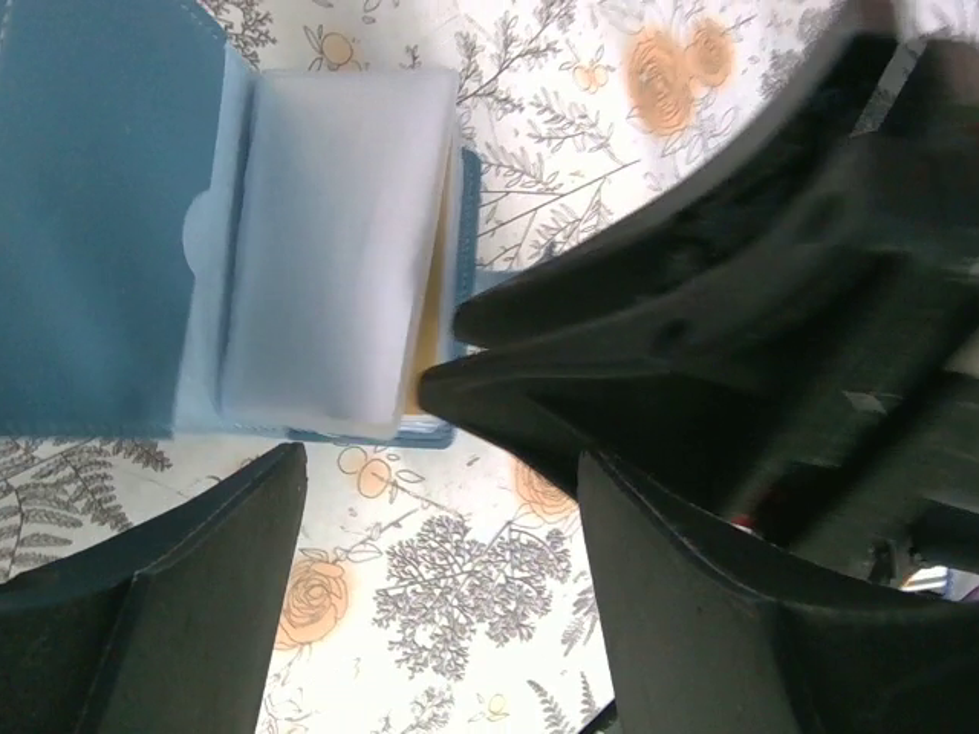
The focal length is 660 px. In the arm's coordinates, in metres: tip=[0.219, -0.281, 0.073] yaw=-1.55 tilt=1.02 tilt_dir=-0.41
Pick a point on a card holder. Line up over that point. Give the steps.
Card holder: pixel (78, 230)
Spot straight below the gripper: (327, 437)
Error right in the picture ~ -0.071 m
Error up in the picture ~ 0.045 m
Picture right, in the arm's axes = (cos(yaw), sin(yaw)) = (cos(-1.55), sin(-1.55)) = (0.021, -1.000)
Picture up, in the arm's axes = (-sin(yaw), cos(yaw)) = (1.000, 0.021)
Move = error right * picture right + error up * picture up = -0.071 * (0.021, -1.000) + 0.045 * (1.000, 0.021) = (0.044, 0.072) m
New position = tip + move = (0.219, -0.281) + (0.044, 0.072) = (0.263, -0.209) m
Distance to move = sqrt(0.044**2 + 0.072**2) = 0.084 m
Already lined up (within 0.02 m)? 0.084 >= 0.02, so no
